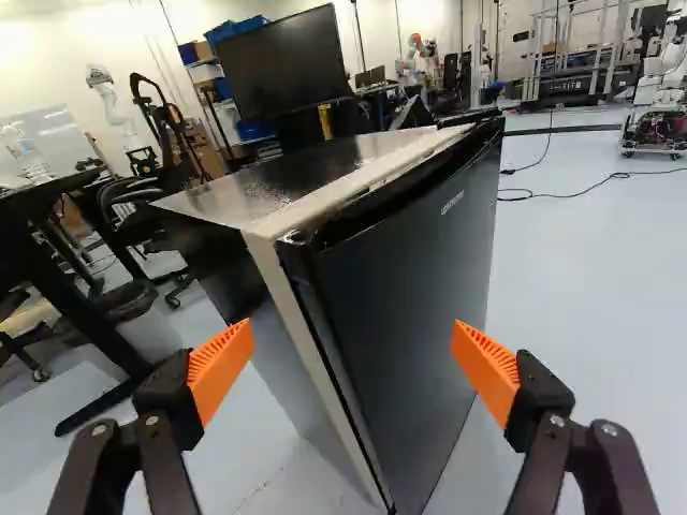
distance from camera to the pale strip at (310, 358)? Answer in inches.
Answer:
11.3 in
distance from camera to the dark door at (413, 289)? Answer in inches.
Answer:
11.9 in
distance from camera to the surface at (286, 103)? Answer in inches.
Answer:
132.6 in
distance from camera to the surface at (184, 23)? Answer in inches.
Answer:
139.1 in
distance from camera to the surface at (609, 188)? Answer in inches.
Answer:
73.8 in
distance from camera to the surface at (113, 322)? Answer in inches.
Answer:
39.1 in
